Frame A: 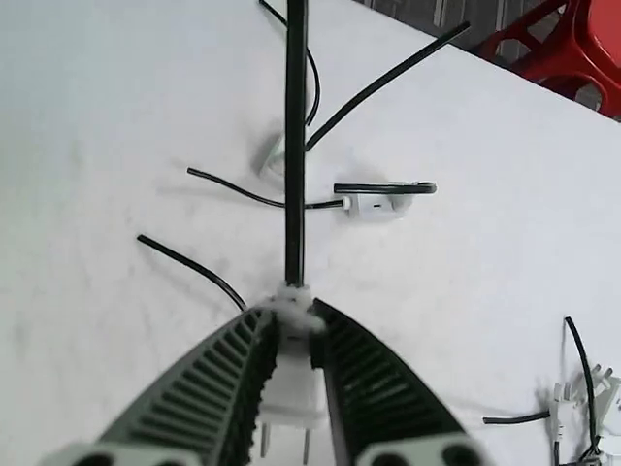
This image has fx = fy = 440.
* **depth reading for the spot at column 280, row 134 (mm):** 351
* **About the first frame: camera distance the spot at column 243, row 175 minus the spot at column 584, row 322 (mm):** -88
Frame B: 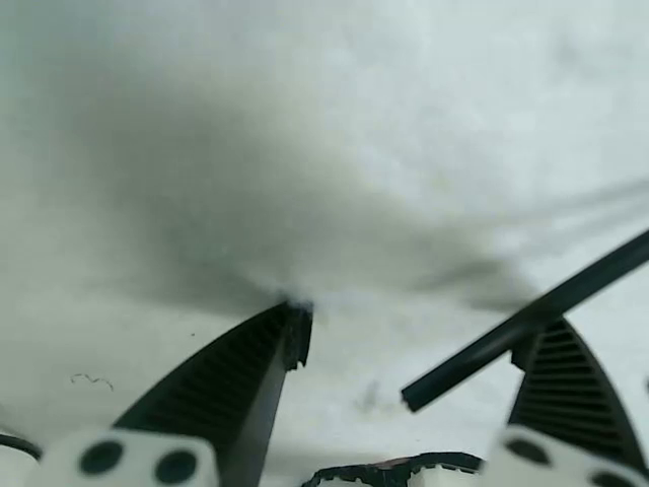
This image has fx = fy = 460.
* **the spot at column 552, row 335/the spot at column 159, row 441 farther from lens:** spot at column 552, row 335
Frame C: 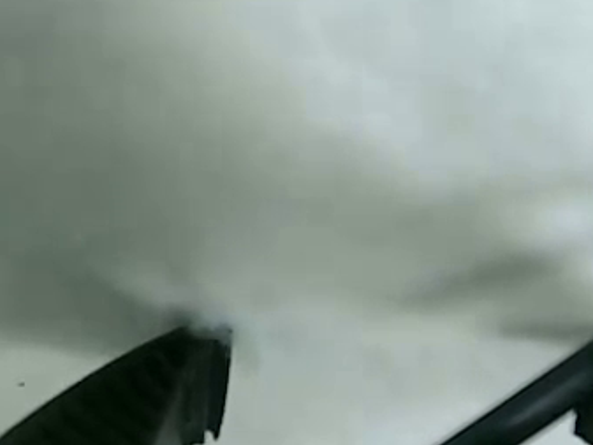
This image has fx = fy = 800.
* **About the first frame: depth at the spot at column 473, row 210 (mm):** 399
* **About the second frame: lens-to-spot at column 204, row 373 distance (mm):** 96
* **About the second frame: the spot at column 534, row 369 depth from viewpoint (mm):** 100
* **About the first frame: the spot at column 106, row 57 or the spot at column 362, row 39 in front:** spot at column 106, row 57
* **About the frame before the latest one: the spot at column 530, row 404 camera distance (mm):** 91
